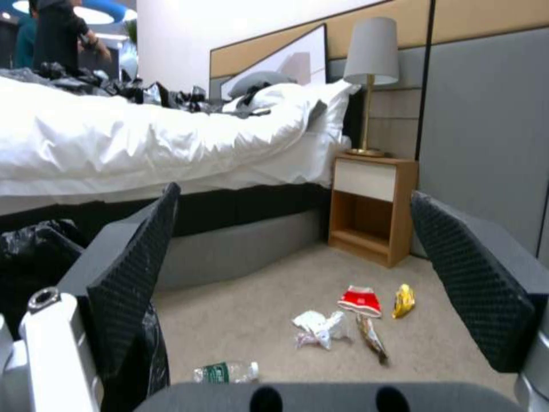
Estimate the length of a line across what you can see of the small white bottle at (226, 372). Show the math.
Physical span ≈ 16.2 cm
Edge pixels: (194, 372), (258, 372)
Span in the image = 258 - 194 = 64 px
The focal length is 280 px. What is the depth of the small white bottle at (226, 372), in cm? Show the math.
Distance from the camera = focal length * physical span / span in the image = 280 * 16.2 / 64 = 70.9 cm
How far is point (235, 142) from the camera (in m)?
1.094
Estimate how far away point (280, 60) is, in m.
2.139
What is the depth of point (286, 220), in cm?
144.5
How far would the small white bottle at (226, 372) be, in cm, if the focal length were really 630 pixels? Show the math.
Distance from the camera = focal length * physical span / span in the image = 630 * 16.2 / 64 = 159.5 cm
